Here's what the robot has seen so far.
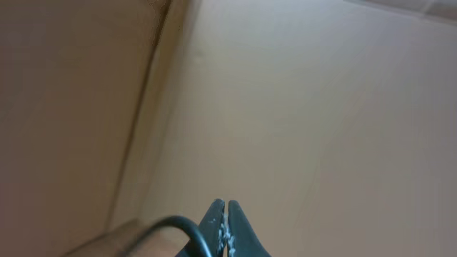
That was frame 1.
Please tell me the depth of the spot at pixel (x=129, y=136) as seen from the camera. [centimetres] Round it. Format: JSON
{"value_cm": 59}
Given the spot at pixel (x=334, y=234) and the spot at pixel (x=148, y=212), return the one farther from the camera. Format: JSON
{"value": "spot at pixel (x=148, y=212)"}
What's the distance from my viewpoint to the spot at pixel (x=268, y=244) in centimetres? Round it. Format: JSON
{"value_cm": 57}
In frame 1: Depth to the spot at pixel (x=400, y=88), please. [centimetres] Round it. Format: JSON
{"value_cm": 45}
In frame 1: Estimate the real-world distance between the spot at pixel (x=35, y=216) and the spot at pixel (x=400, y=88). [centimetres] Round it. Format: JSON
{"value_cm": 76}
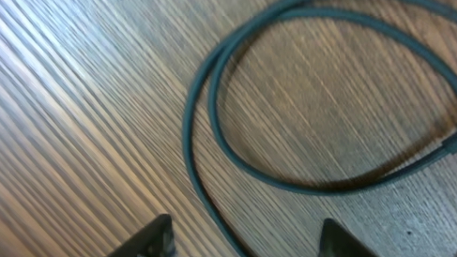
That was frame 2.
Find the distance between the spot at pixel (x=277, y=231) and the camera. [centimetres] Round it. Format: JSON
{"value_cm": 16}
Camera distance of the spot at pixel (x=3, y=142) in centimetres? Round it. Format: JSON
{"value_cm": 17}
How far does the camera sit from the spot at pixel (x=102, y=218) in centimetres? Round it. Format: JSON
{"value_cm": 18}
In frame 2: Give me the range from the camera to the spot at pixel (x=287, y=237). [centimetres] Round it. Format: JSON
{"value_cm": 16}
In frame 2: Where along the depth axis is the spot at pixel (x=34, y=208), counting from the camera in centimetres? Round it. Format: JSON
{"value_cm": 18}
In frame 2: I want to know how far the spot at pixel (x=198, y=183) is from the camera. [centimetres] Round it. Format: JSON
{"value_cm": 15}
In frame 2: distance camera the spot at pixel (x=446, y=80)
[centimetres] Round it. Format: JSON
{"value_cm": 11}
